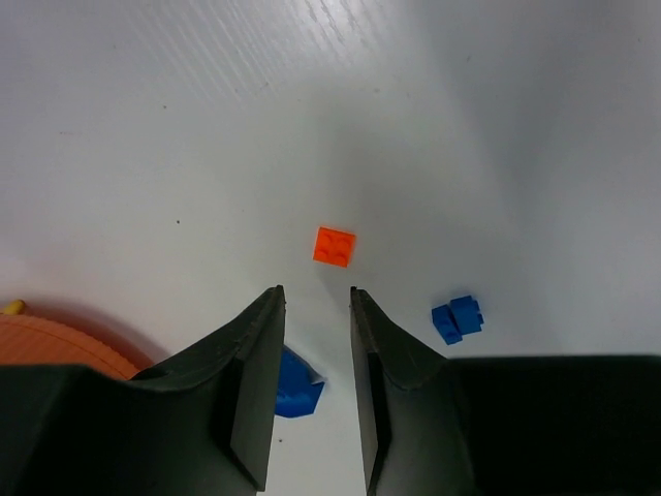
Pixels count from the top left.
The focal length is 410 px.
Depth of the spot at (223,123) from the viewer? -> Around 15.7 cm.
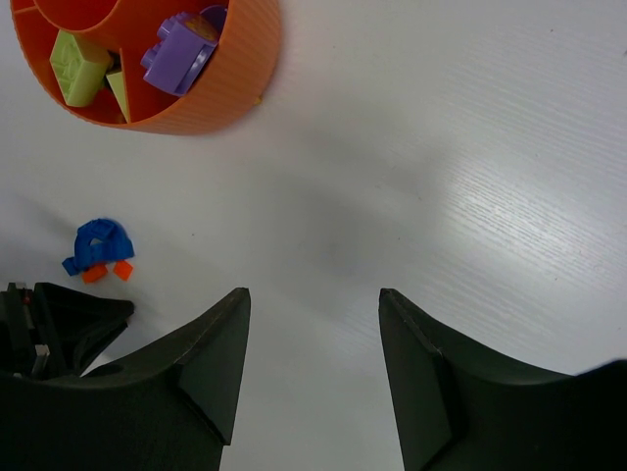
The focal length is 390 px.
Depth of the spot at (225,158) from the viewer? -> Around 31.0 cm.
